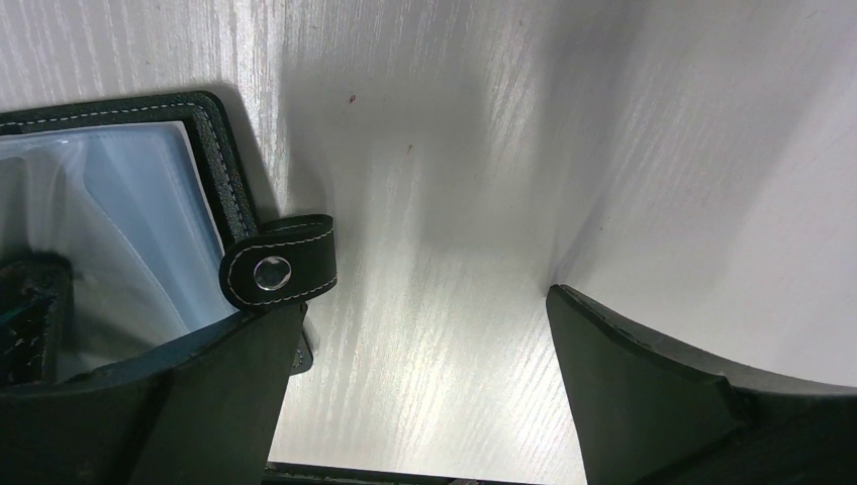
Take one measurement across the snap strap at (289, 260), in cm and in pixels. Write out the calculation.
True size ≈ 3.2 cm
Endpoints: (219, 272), (335, 253)
Size in the image = sqrt((335 - 219)^2 + (272 - 253)^2) = 118 px
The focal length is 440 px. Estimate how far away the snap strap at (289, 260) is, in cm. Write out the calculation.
Distance = focal length * true size / size in the image = 440 * 3.2 / 118 = 11.9 cm
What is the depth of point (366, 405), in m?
0.184
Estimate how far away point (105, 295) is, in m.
0.141
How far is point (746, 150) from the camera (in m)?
0.128
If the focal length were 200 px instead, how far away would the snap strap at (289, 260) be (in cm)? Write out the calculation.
Distance = focal length * true size / size in the image = 200 * 3.2 / 118 = 5.4 cm
